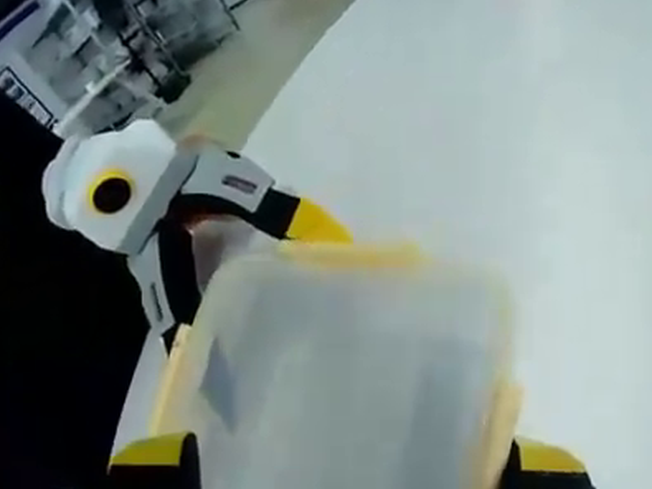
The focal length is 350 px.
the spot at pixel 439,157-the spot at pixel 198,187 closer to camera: the spot at pixel 198,187
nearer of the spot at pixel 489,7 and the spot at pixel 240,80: the spot at pixel 489,7
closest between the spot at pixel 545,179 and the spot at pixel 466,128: the spot at pixel 545,179
